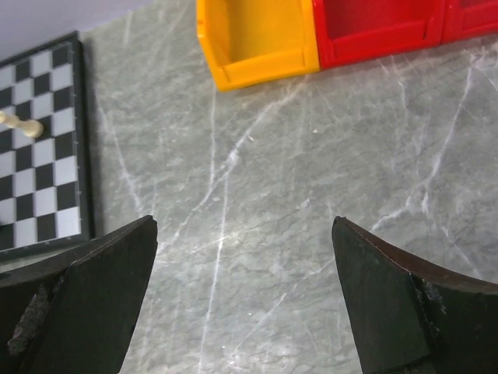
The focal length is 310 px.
Hey, is the yellow bin at pixel (257, 39) within 50 centimetres of your fingertips right now? Yes or no? Answer: yes
